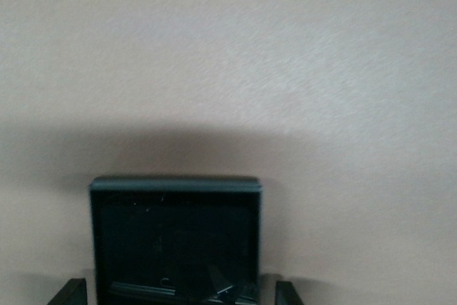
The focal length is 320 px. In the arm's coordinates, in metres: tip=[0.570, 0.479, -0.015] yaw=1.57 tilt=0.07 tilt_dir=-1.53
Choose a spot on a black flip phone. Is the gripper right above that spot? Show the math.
Black flip phone: at (175, 239)
Going straight down, the gripper lands at: (183, 287)
Error right in the picture ≈ 0.001 m
Error up in the picture ≈ 0.034 m
Picture right, in the arm's axes = (cos(yaw), sin(yaw)) = (cos(1.57), sin(1.57)) = (0.001, 1.000)
Picture up, in the arm's axes = (-sin(yaw), cos(yaw)) = (-1.000, 0.001)
Move = error right * picture right + error up * picture up = 0.001 * (0.001, 1.000) + 0.034 * (-1.000, 0.001) = (-0.034, 0.001) m
New position = tip + move = (0.570, 0.479) + (-0.034, 0.001) = (0.536, 0.480) m
Distance to move = sqrt((-0.034)^2 + 0.001^2) = 0.034 m
Lined up (within 0.02 m)? 0.034 >= 0.02, so no
